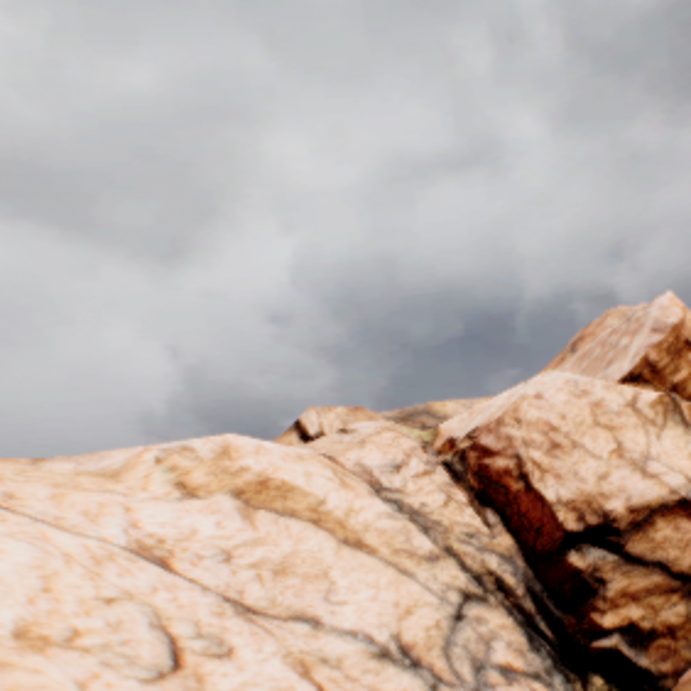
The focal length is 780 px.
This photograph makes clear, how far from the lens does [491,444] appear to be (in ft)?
60.7

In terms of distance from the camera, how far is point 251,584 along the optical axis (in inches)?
525

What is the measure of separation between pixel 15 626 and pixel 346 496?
821 centimetres

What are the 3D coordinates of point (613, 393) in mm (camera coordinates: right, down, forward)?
(6619, 1197, 18622)

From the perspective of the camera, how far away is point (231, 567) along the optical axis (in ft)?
44.4

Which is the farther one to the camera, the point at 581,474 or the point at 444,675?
the point at 581,474

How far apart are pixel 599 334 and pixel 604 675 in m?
15.0

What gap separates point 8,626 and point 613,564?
461 inches

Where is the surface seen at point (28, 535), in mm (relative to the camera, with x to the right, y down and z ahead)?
(-4347, 2762, 11540)

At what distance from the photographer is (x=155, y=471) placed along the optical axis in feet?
51.1

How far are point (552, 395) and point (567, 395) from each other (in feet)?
1.19

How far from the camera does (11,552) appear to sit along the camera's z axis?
1069 centimetres

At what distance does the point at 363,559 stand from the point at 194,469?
12.2ft

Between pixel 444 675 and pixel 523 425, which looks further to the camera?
pixel 523 425

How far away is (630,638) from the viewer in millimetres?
15337

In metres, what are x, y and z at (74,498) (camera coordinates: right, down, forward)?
(-4.52, 2.75, 14.10)

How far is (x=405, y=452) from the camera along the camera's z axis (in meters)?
19.6

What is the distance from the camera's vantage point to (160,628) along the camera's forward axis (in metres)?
10.7

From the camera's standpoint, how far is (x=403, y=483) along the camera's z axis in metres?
18.1

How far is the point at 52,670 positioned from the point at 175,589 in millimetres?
3462

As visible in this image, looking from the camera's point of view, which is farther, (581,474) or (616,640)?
(581,474)

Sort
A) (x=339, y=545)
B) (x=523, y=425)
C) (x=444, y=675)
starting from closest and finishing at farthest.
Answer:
1. (x=444, y=675)
2. (x=339, y=545)
3. (x=523, y=425)

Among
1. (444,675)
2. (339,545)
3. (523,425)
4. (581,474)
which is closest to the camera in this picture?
(444,675)
